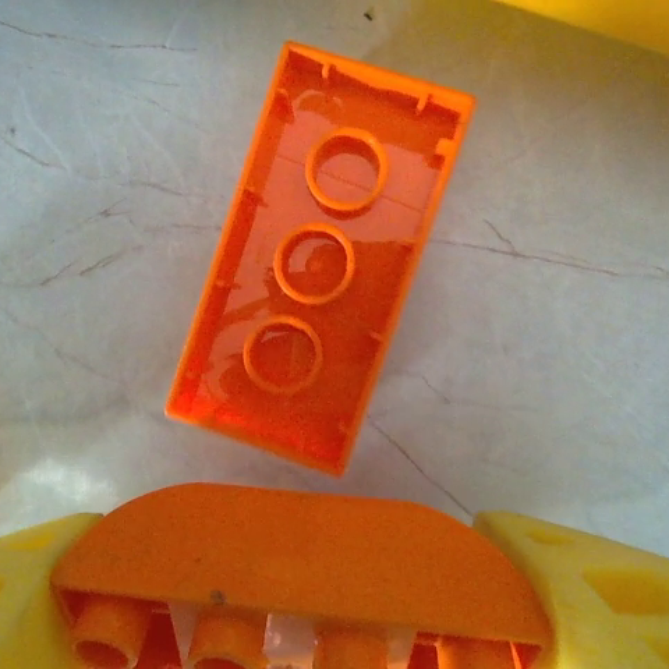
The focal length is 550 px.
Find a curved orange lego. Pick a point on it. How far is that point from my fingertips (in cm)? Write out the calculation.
Where the fingertips would meet: pixel (290, 542), depth ≈ 9.3 cm
Curved orange lego: pixel (243, 554), depth ≈ 6.9 cm
Forward = object depth − fingertip depth = 6.9 − 9.3 = -2.4 cm
Right of the fingertips ≈ -0.6 cm
Down from the fingertips ≈ -0.8 cm
Distance = √(forward² + right² + down²) = √((-2.4)² + (-0.6)² + (-0.8)²) = 2.6 cm
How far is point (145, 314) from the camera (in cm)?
10.6
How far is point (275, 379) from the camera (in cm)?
9.3
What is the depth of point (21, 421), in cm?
11.0
